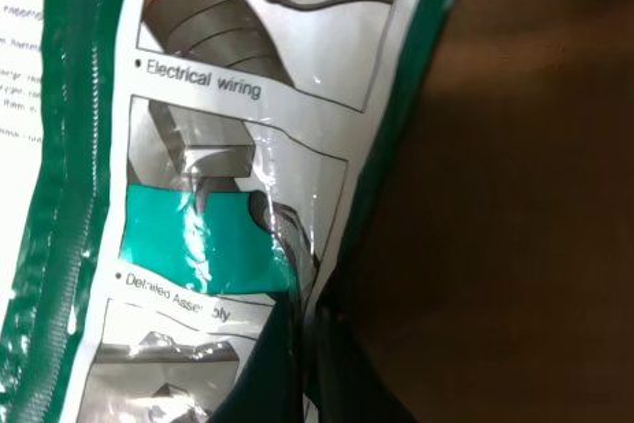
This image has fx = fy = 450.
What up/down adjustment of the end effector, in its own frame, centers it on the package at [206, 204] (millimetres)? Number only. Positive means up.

28

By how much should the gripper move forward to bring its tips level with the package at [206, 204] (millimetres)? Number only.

8

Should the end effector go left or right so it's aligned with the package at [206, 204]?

left

